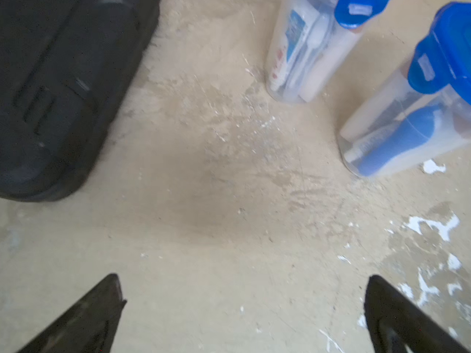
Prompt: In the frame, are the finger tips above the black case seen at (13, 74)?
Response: no

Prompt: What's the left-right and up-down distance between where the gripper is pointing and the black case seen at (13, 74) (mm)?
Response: 171 mm to the left / 52 mm up

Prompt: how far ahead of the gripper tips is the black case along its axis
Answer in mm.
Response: 127 mm

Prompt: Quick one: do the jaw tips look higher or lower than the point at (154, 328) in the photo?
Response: higher

